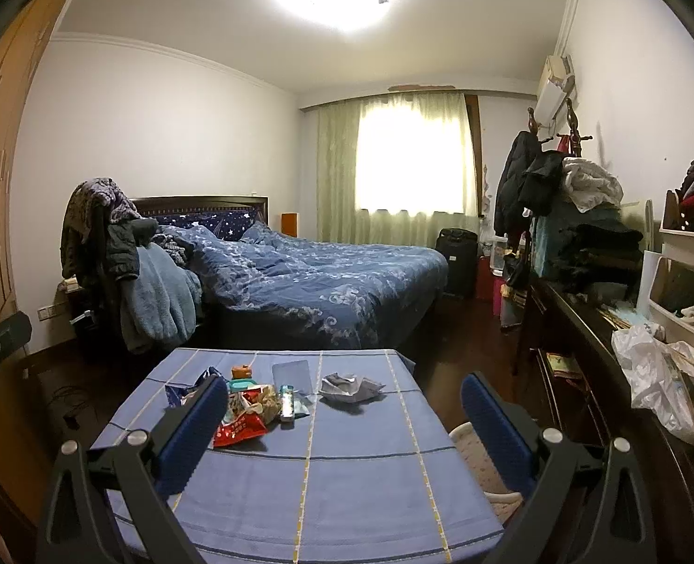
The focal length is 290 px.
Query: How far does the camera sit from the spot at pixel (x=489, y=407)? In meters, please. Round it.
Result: Somewhere near 0.08 m.
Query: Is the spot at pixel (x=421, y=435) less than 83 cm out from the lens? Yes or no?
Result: Yes
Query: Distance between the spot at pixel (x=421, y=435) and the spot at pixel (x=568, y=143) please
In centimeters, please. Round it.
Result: ~182 cm
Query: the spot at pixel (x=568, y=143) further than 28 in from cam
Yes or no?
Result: Yes
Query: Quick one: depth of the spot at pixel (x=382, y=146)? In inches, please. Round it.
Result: It's 130 in away.
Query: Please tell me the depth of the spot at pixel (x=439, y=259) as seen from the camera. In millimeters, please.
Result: I'd say 2031 mm.
